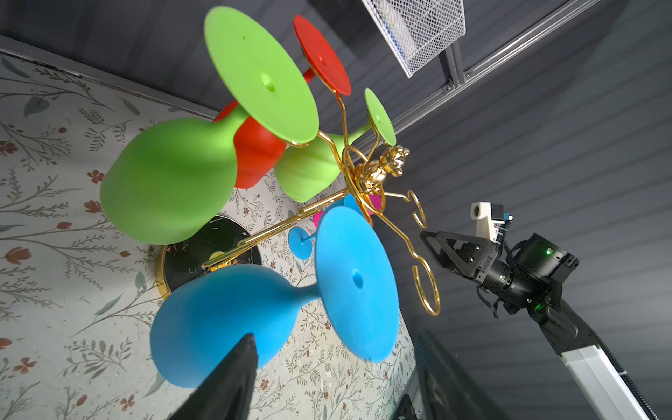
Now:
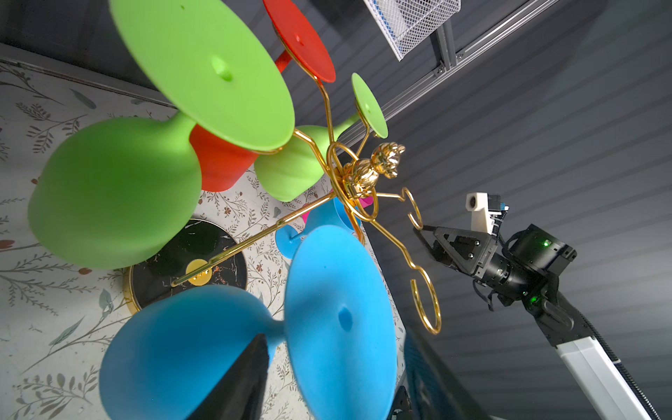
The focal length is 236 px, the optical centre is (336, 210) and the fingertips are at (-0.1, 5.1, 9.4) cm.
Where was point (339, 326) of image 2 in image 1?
[354, 284]
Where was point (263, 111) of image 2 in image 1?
[295, 113]
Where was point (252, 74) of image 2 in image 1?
[288, 86]
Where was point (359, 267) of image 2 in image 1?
[368, 242]
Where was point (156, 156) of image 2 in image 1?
[207, 150]
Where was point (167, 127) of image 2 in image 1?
[218, 127]
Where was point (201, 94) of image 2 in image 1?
[255, 98]
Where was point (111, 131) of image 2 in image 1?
[172, 128]
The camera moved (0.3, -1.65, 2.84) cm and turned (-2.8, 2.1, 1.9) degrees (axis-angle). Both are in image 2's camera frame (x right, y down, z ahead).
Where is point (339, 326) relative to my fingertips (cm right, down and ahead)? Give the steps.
In image 1: (354, 284)
Lens distortion: small
With the camera's turn undone = (354, 284) rotated by (2.8, -2.1, -1.9) degrees = (347, 271)
Shift in y = 271 - 326 = -55 px
Pixels from centre = 271 - 210 = 61 px
Depth = (focal length · move down - pixels from centre · move ahead) / shift = (236 · (-1.65) - 61 · 2.84) / (-55) = (-389.4 - 173.24) / (-55) = -562.64 / (-55) = 10.2 cm
Right of the camera ≈ 0.2 cm
Down from the camera ≈ 4.7 cm
Offset = (right, down, depth) - fingertips = (0.2, 4.7, 10.2) - (-0.1, 5.1, 9.4) = (0.3, -0.4, 0.8) cm
Would closing now pinch that exact spot? maybe
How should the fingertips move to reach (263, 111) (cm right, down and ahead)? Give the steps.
In image 1: (295, 113)
Lens distortion: small
With the camera's turn undone = (295, 113) rotated by (2.8, -2.1, -1.9) degrees = (282, 100)
Shift in x = 282 - 263 = 19 px
Pixels from centre = 282 - 336 = -54 px
Depth = (focal length · move right - pixels from centre · move ahead) / shift = (236 · 0.3 - (-54) · 2.84) / 19 = (70.8 - (-153.36)) / 19 = 224.16 / 19 = 11.8 cm
Right of the camera ≈ -3.7 cm
Down from the camera ≈ -4.7 cm
Offset = (right, down, depth) - fingertips = (-3.7, -4.7, 11.8) - (-0.1, 5.1, 9.4) = (-3.6, -9.8, 2.4) cm
Would closing now pinch that exact spot? no
